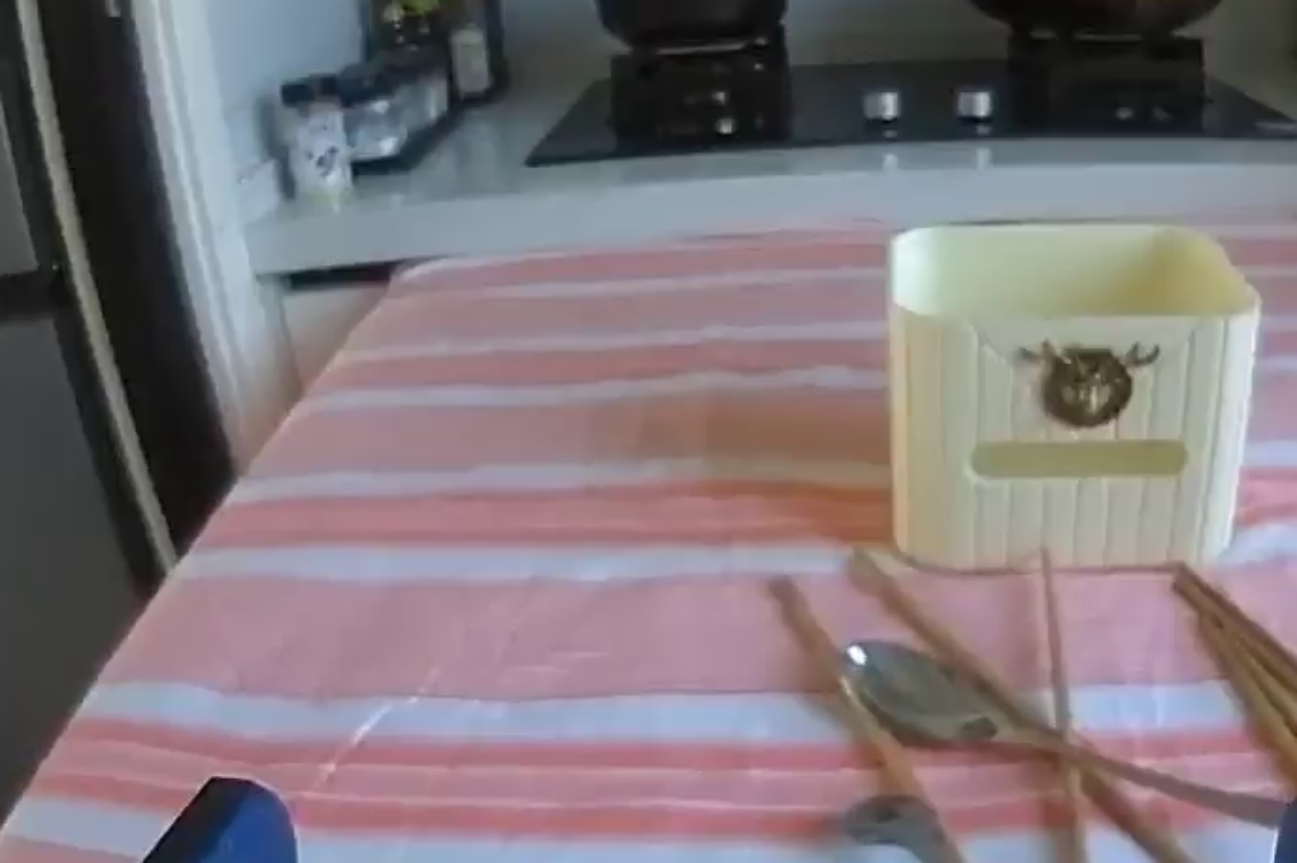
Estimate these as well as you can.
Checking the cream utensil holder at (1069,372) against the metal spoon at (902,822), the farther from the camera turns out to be the cream utensil holder.
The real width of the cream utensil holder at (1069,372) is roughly 15.6 cm.
